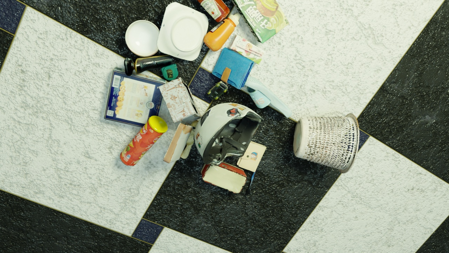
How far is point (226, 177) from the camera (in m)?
1.225
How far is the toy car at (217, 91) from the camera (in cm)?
113.9
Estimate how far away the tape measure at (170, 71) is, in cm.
111.6
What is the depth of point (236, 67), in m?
1.076
